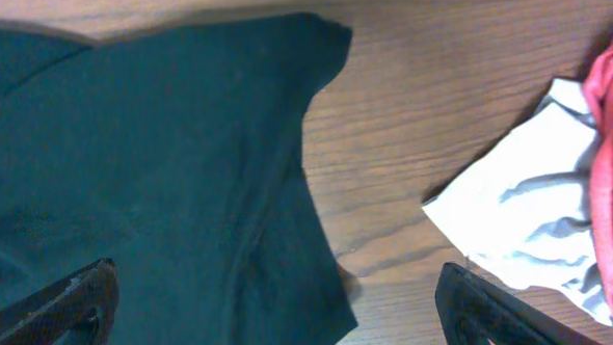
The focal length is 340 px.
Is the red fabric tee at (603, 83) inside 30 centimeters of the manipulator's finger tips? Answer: Yes.
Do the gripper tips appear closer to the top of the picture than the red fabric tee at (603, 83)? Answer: No.
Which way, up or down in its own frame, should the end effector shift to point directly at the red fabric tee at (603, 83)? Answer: Up.
